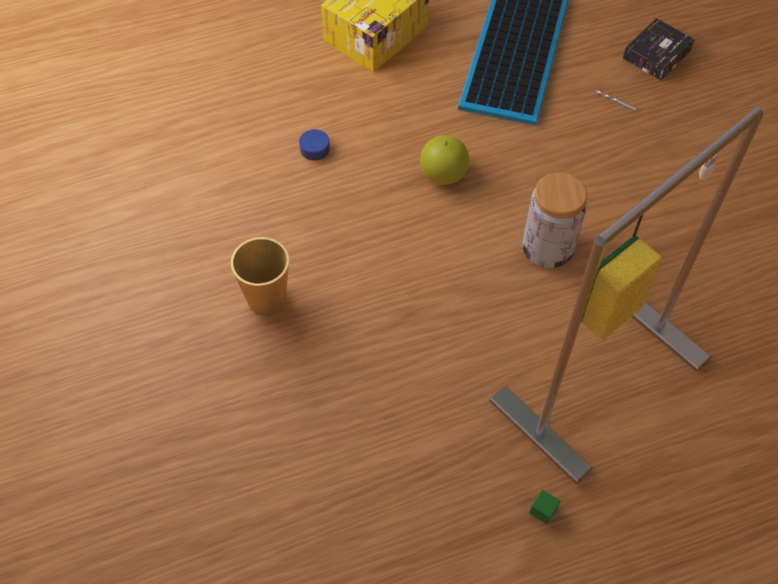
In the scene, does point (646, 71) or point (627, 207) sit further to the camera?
point (646, 71)

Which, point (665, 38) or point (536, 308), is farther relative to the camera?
point (665, 38)

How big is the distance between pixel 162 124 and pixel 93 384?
1.537 ft

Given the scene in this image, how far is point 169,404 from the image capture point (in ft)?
4.517

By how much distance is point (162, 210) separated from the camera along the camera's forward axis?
5.080 feet

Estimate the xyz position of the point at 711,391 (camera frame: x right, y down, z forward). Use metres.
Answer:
(0.441, 0.137, 1.390)

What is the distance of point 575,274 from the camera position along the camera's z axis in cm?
149.0

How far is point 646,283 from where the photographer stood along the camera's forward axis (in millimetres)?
1048

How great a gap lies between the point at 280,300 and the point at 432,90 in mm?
483

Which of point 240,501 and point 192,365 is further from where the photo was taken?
point 192,365

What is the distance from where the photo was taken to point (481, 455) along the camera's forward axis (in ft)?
4.394

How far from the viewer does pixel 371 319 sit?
57.01 inches

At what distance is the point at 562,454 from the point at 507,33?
0.768m

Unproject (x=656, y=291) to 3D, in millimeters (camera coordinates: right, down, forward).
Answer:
(388, -1, 1475)

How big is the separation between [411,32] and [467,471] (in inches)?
30.85

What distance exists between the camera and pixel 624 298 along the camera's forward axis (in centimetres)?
102.6

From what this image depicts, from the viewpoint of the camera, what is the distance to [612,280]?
3.310ft
